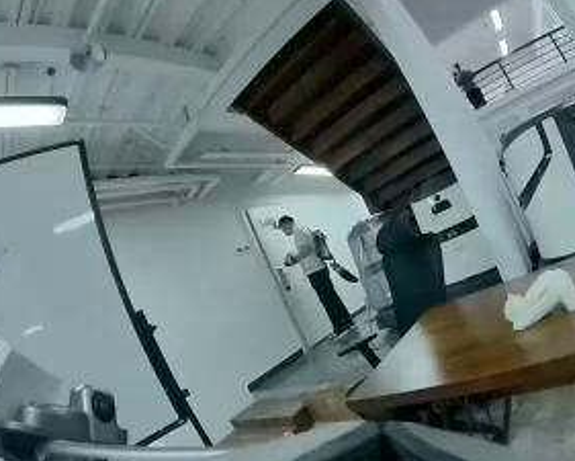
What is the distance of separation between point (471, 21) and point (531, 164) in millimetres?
4393

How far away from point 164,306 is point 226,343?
748 mm

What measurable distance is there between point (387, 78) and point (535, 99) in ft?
14.484

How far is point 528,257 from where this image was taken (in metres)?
1.923

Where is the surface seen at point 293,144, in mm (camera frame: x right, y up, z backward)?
(43, 859, -3138)

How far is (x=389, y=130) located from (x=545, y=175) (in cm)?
169.9

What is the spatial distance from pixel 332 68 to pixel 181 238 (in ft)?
7.682

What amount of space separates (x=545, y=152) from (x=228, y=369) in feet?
11.124

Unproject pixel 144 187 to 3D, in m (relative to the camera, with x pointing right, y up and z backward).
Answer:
(-1.414, 0.430, -3.117)

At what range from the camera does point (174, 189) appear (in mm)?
3384

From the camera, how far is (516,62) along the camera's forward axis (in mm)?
4924

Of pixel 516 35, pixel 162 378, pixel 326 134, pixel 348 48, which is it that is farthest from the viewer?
pixel 516 35

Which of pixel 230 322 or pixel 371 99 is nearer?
pixel 371 99

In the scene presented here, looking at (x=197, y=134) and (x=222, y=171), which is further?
(x=222, y=171)

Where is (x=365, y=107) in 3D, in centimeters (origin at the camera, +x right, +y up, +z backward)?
(67.0, 115.3, -274.9)

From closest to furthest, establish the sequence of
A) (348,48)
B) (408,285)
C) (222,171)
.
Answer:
(408,285) → (348,48) → (222,171)

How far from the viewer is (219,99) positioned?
8.248 ft

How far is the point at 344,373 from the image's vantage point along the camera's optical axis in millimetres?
2274

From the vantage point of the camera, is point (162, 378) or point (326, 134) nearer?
point (162, 378)

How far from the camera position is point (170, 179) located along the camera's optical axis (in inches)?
128.17

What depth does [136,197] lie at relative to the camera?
3.320 metres

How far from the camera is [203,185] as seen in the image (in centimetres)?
360.6

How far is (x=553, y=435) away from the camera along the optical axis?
2.614 ft
